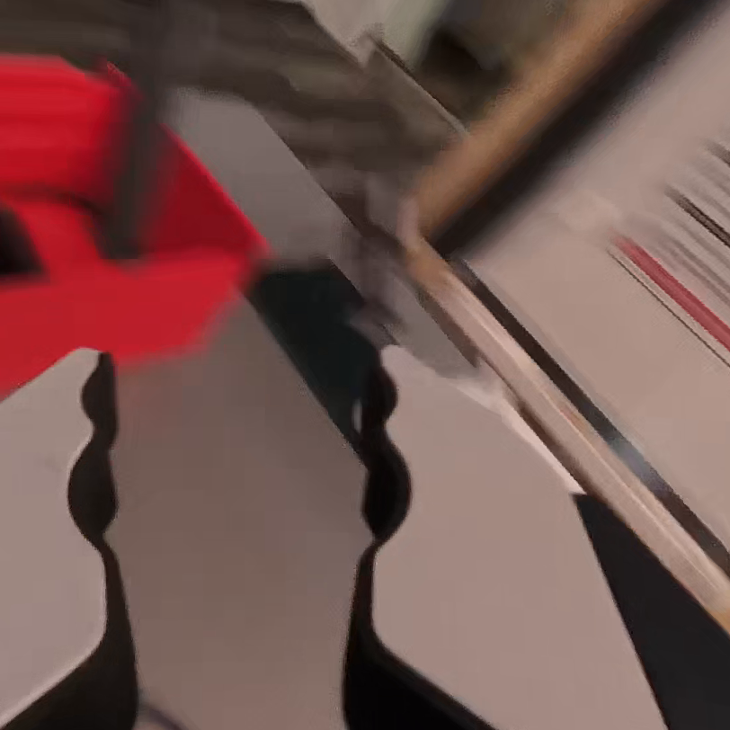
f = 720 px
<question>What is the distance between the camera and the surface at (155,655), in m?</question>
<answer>That's 0.348 m.</answer>
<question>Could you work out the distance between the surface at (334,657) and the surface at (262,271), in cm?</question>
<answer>I get 33.7 cm.</answer>
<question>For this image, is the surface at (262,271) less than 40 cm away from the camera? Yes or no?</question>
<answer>No</answer>
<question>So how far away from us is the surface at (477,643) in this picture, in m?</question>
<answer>Around 0.075 m.</answer>
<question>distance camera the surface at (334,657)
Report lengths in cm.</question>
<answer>39.8 cm or so.</answer>
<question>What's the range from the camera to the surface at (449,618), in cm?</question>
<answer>About 7.7 cm from the camera.</answer>
